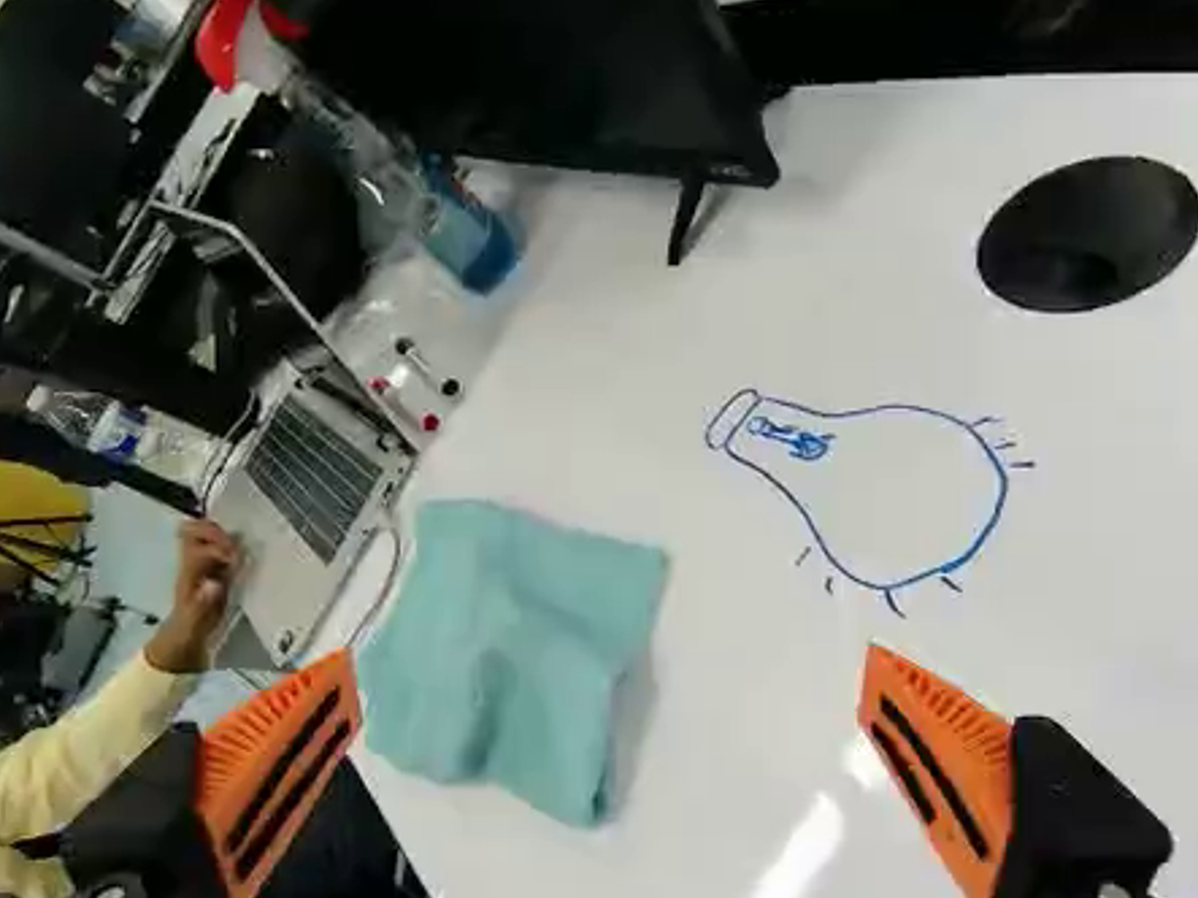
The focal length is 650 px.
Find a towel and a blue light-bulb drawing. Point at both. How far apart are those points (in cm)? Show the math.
Towel: pixel (504, 642), depth ≈ 39.6 cm
Blue light-bulb drawing: pixel (888, 496), depth ≈ 32.7 cm
Difference in the image plane ≈ 22.2 cm
Depth difference = 39.6 - 32.7 = 6.9 cm
Distance = √(difference in the image plane² + depth difference²) = √(22.2² + 6.9²) = 23.2 cm
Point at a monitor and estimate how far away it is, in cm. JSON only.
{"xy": [493, 9], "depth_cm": 37.9}
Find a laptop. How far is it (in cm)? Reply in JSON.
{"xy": [309, 471], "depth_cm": 66.9}
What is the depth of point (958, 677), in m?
0.28
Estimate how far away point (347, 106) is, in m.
0.50
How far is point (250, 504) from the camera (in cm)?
72.3
